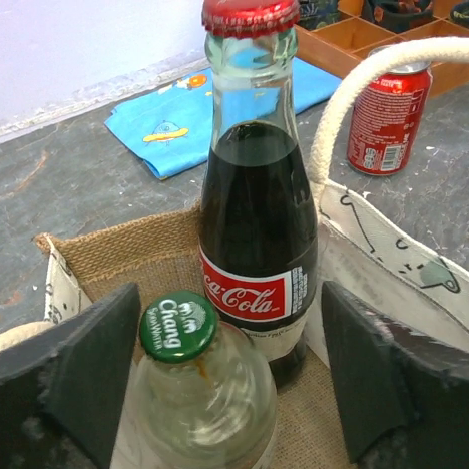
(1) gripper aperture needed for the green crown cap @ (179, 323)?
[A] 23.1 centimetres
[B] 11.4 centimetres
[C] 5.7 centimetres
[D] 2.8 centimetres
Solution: D
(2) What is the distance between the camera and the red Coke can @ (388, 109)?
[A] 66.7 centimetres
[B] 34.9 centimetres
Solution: B
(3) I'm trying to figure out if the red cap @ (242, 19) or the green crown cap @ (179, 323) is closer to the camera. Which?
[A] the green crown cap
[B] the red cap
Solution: B
